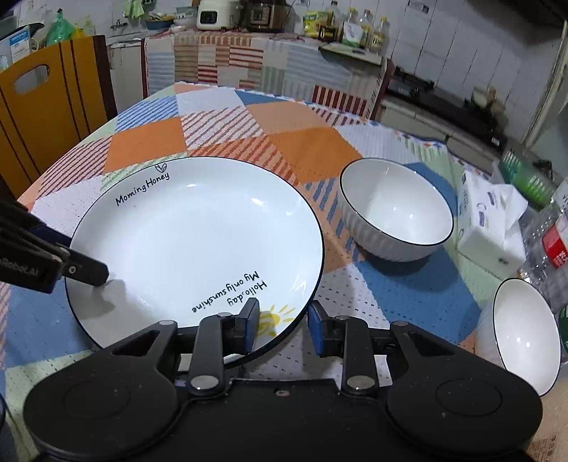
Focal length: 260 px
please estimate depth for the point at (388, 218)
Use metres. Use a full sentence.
Seen from the camera, the point at (388, 218) lies at a depth of 0.276 metres.
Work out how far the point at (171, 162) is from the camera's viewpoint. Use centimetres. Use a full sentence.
Along the camera's viewing axis, the point at (171, 162) is 24.0 centimetres out.
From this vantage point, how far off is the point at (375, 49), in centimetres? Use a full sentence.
Measured from the camera, the point at (375, 49) is 108.4 centimetres away.
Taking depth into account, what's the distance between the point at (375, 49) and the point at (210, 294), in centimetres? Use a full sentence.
The distance separating the point at (375, 49) and the point at (210, 294) is roughly 154.1 centimetres.
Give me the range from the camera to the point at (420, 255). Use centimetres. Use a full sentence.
The depth of the point at (420, 255) is 20.8 centimetres.
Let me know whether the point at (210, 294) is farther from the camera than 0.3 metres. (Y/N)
N.
